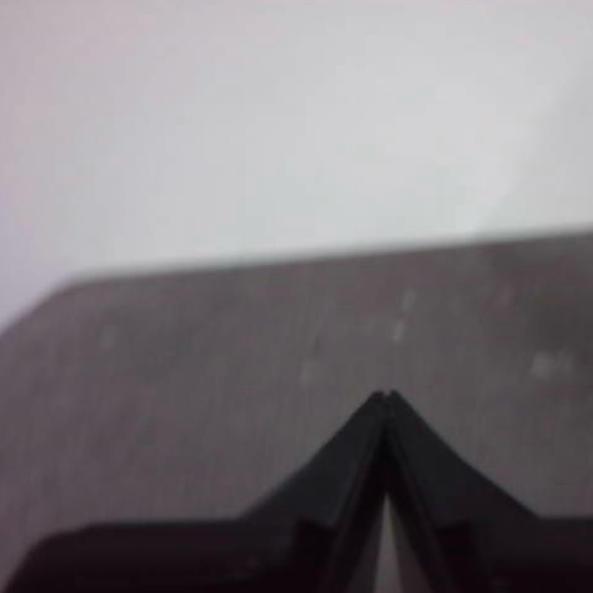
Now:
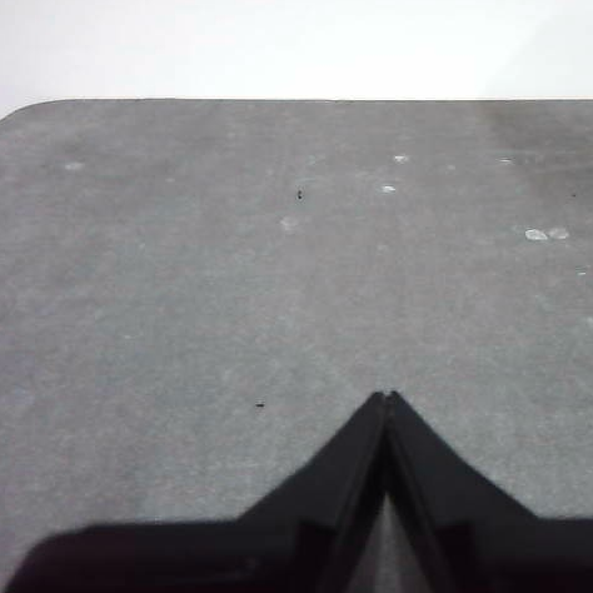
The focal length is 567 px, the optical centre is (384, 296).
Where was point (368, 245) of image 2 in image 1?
hidden
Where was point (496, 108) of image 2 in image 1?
[491, 248]
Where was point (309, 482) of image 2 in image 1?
on the gripper
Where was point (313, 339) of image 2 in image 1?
hidden
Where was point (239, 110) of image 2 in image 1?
[258, 273]
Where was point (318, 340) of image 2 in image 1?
hidden
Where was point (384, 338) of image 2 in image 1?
hidden
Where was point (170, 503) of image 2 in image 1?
out of view
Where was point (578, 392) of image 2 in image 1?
out of view
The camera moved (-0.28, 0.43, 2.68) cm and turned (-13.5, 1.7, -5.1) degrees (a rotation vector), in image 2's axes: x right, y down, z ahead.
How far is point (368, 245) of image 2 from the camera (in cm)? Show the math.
Same point in image 1: hidden, so can't triangulate
Estimated depth ~ 40.8 cm
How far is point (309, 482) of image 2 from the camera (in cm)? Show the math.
Same point in image 1: it moves with the camera, so can't triangulate
Estimated depth ~ 8.9 cm
